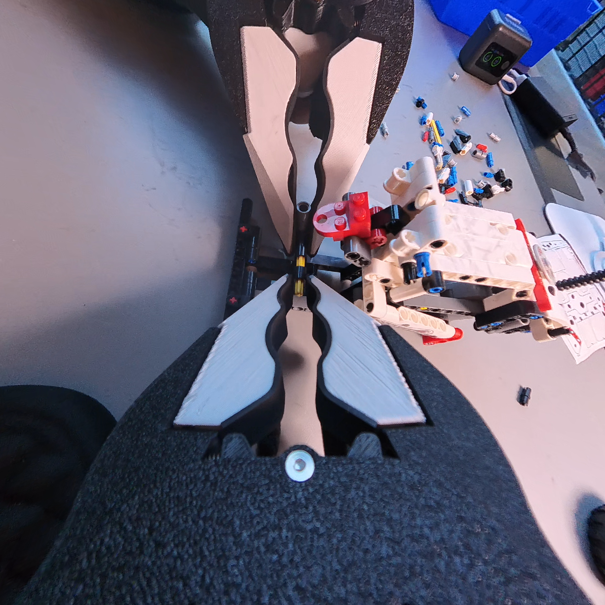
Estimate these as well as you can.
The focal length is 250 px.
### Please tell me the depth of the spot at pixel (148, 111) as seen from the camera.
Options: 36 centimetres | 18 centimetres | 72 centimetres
18 centimetres

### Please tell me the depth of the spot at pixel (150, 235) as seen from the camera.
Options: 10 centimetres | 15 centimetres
15 centimetres

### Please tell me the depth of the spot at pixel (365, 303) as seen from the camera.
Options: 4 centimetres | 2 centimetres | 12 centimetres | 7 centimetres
12 centimetres

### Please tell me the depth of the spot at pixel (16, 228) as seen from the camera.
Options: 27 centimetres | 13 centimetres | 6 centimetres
13 centimetres

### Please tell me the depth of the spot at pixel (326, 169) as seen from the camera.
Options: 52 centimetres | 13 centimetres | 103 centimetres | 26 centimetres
13 centimetres

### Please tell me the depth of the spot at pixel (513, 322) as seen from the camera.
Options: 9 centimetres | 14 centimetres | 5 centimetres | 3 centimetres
14 centimetres

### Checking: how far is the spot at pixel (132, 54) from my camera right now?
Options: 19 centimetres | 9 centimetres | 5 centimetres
19 centimetres

